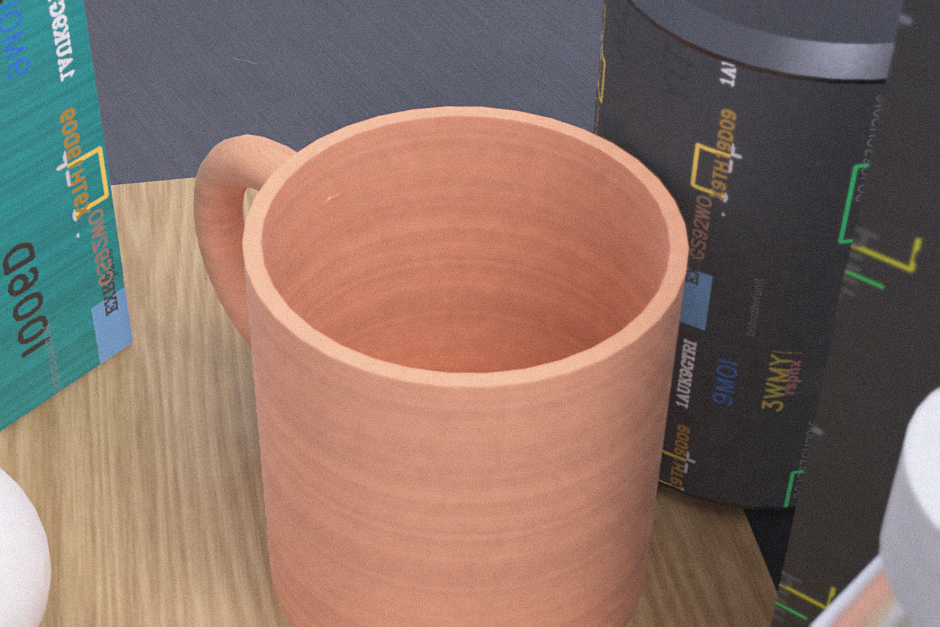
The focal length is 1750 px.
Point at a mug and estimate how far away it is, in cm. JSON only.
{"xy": [452, 292], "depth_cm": 34.4}
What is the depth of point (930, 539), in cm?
15.6
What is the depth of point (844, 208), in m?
0.297
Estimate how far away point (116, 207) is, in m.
0.422
